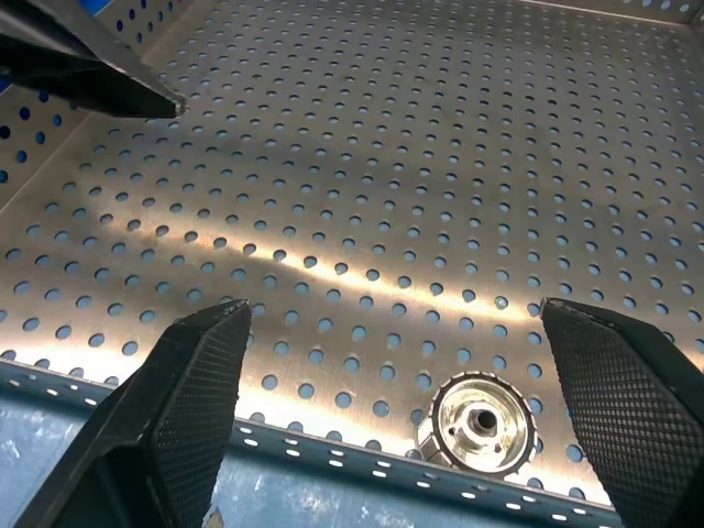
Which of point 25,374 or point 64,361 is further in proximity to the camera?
point 64,361

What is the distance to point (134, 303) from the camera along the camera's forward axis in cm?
20.2

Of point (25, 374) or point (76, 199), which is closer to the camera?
point (25, 374)

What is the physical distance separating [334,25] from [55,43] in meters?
0.294

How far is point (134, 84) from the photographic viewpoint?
113 millimetres

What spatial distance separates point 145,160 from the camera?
10.03 inches

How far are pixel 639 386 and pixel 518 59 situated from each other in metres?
0.343

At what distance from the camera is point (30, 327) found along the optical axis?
0.191 m

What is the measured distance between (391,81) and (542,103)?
112 millimetres

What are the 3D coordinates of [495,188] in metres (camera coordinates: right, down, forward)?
(0.091, -0.043, 0.261)

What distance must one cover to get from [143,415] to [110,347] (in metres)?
0.148

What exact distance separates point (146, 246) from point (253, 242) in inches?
2.10

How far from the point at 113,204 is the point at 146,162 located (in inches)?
1.37

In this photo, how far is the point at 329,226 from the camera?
23.6 centimetres

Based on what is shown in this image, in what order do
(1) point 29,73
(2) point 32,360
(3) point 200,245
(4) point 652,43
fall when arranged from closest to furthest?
1. (1) point 29,73
2. (2) point 32,360
3. (3) point 200,245
4. (4) point 652,43

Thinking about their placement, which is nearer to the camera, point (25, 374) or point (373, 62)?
point (25, 374)

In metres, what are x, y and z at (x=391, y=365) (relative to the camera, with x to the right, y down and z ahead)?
(0.021, 0.047, 0.193)

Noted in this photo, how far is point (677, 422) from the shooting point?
0.062 metres

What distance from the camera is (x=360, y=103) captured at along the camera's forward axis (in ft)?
0.981

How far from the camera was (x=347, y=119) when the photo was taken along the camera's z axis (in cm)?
28.8

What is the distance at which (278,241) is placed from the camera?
0.747 ft

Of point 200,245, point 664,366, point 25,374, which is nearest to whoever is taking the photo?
point 664,366

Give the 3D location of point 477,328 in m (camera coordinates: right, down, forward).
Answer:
(0.064, 0.032, 0.207)
